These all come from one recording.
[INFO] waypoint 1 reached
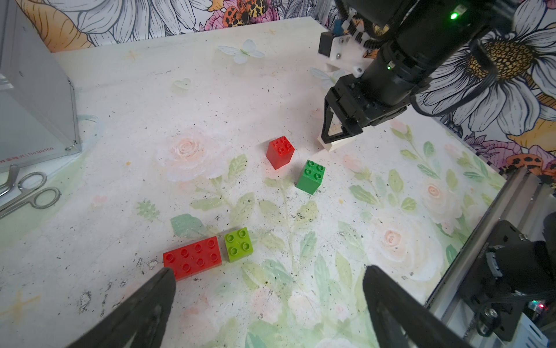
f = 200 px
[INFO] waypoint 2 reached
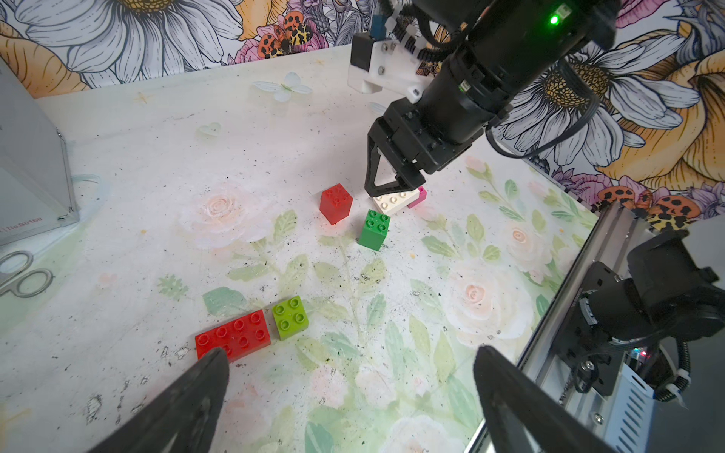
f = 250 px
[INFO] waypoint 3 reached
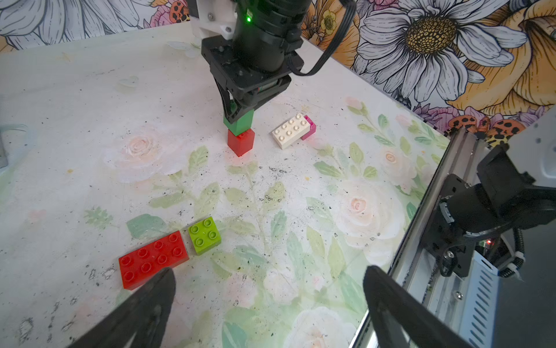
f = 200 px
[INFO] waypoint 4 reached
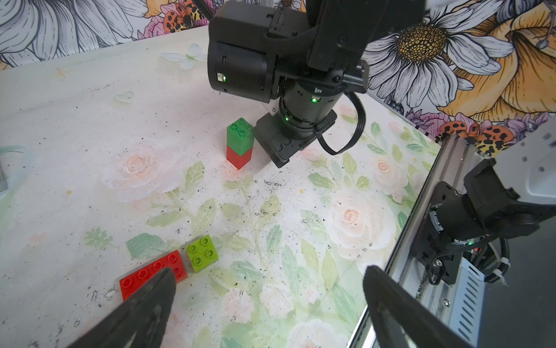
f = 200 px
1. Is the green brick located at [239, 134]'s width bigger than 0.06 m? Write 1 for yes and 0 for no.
0
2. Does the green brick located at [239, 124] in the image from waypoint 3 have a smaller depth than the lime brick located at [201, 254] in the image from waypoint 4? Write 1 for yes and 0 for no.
0
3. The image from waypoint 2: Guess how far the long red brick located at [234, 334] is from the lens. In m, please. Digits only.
0.247
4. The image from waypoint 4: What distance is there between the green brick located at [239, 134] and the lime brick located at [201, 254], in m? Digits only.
0.159
